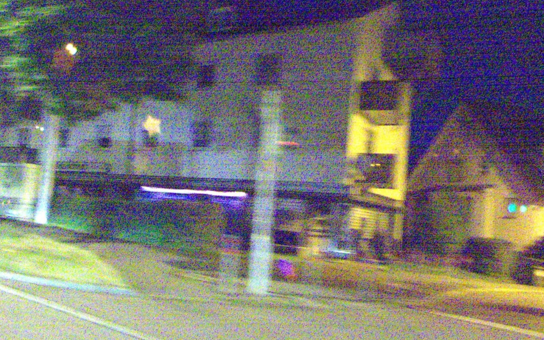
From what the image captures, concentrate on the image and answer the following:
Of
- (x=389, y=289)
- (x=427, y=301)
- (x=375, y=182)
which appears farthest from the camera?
(x=375, y=182)

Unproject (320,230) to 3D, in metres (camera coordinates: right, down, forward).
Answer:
(1.99, 2.47, 20.42)

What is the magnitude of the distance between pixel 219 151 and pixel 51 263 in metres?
13.9

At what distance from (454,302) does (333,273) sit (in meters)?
3.15

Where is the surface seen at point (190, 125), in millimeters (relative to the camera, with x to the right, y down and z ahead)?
(-3845, -1985, 22163)

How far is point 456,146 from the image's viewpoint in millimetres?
36987

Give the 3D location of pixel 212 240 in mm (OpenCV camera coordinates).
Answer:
(-1715, 1932, 13414)

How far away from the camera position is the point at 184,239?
12.9m

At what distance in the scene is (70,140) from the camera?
25394mm

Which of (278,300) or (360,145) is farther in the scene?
(360,145)

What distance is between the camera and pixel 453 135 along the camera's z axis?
3730 cm

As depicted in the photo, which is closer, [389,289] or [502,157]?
[389,289]

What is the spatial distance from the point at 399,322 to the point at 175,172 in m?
16.1

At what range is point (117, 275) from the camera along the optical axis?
729cm

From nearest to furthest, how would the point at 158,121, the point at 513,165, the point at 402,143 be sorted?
the point at 158,121 < the point at 402,143 < the point at 513,165

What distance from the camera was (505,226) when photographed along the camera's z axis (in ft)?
108

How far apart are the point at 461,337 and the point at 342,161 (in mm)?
12077

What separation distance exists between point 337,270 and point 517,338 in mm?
8341

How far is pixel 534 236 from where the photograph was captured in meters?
31.4

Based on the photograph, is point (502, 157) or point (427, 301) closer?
point (427, 301)

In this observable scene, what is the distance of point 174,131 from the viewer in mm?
22457

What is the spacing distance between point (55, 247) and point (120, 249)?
181 cm

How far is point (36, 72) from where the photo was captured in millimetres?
8090
